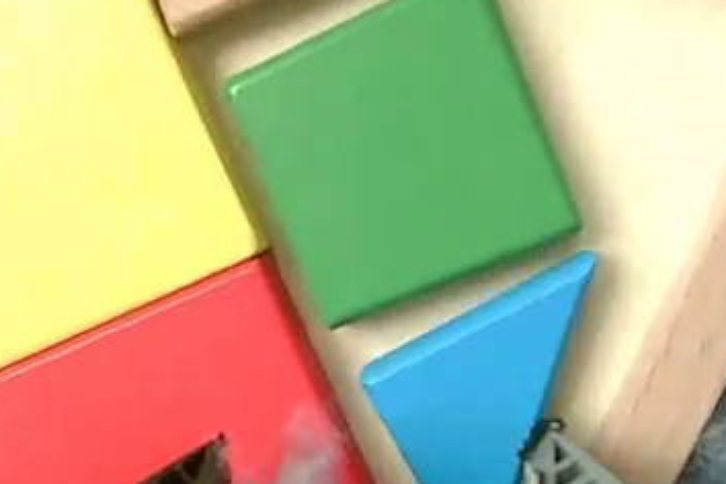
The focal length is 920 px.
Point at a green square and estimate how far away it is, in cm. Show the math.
Pixel: (411, 173)
Opposite edges: (268, 198), (530, 95)
Apparent span = √((530 − 268)² + (198 − 95)²) = 282 px
Actual span ≈ 3.5 cm
Depth = focal length × actual span / apparent span = 920 × 3.5 / 282 = 11.4 cm
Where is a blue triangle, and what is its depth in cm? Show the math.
Pixel: (460, 394)
Opposite edges: (373, 361), (538, 418)
Apparent span = √((538 − 373)² + (418 − 361)²) = 175 px
Actual span ≈ 2.3 cm
Depth = focal length × actual span / apparent span = 920 × 2.3 / 175 = 12.1 cm
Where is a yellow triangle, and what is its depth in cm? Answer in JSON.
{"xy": [72, 197], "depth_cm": 12.7}
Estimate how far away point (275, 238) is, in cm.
12.9
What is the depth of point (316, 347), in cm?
13.1
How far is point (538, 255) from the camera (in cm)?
12.4
